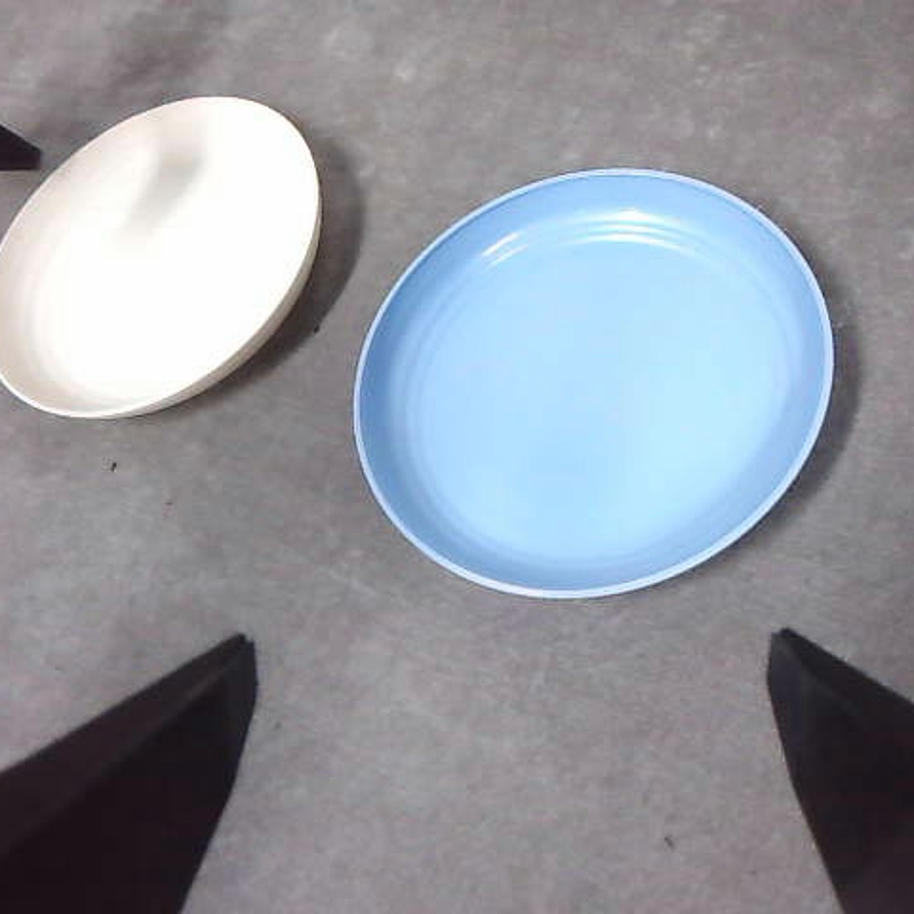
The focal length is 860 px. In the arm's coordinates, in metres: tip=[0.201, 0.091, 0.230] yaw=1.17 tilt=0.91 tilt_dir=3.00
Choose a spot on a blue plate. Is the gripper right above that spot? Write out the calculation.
Blue plate: pixel (593, 391)
Where the gripper would land: (698, 817)
Error right in the picture ≈ -0.026 m
Error up in the picture ≈ 0.169 m
Picture right, in the arm's axes = (cos(yaw), sin(yaw)) = (cos(1.17), sin(1.17)) = (0.390, 0.921)
Picture up, in the arm's axes = (-sin(yaw), cos(yaw)) = (-0.921, 0.390)
Move = error right * picture right + error up * picture up = -0.026 * (0.390, 0.921) + 0.169 * (-0.921, 0.390) = (-0.166, 0.042) m
New position = tip + move = (0.201, 0.091) + (-0.166, 0.042) = (0.035, 0.133) m
Distance to move = sqrt((-0.166)^2 + 0.042^2) = 0.171 m
Lined up (within 0.02 m)? 0.171 >= 0.02, so no
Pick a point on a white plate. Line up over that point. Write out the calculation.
White plate: pixel (160, 252)
Where the gripper would land: (698, 817)
Error right in the picture ≈ -0.262 m
Error up in the picture ≈ 0.294 m
Picture right, in the arm's axes = (cos(yaw), sin(yaw)) = (cos(1.17), sin(1.17)) = (0.390, 0.921)
Picture up, in the arm's axes = (-sin(yaw), cos(yaw)) = (-0.921, 0.390)
Move = error right * picture right + error up * picture up = -0.262 * (0.390, 0.921) + 0.294 * (-0.921, 0.390) = (-0.373, -0.127) m
New position = tip + move = (0.201, 0.091) + (-0.373, -0.127) = (-0.172, -0.036) m
Distance to move = sqrt((-0.373)^2 + (-0.127)^2) = 0.394 m
Lined up to begin with (within 0.02 m)? 0.394 >= 0.02, so no
